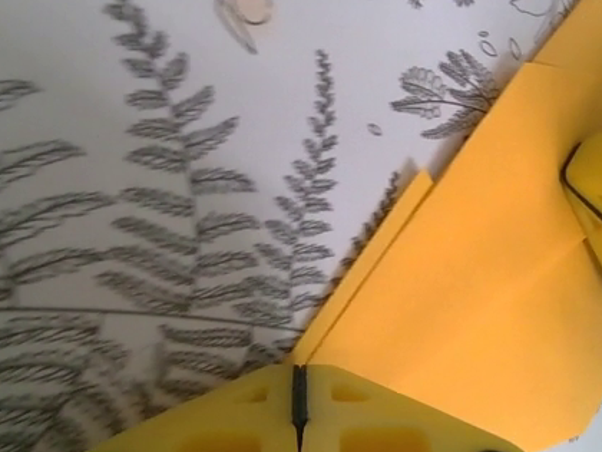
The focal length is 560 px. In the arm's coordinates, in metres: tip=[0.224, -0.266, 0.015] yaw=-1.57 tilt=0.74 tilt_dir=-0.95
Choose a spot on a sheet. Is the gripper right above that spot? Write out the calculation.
Sheet: at (469, 302)
Where the gripper would land: (285, 385)
Gap right in the image ≈ 0.048 m
Gap up in the image ≈ 0.007 m
Image right, in the arm's axes = (cos(yaw), sin(yaw)) = (cos(-1.57), sin(-1.57)) = (0.001, -1.000)
Image up, in the arm's axes = (-sin(yaw), cos(yaw)) = (1.000, 0.001)
Move = gap right × image right + gap up × image up = 0.048 × (0.001, -1.000) + 0.007 × (1.000, 0.001) = (0.007, -0.048) m
Target = tip + move = (0.224, -0.266) + (0.007, -0.048) = (0.231, -0.314) m
Length of the move = √(0.007² + (-0.048)²) = 0.049 m
Lined up (within 0.02 m)? 0.049 ≥ 0.02, so no
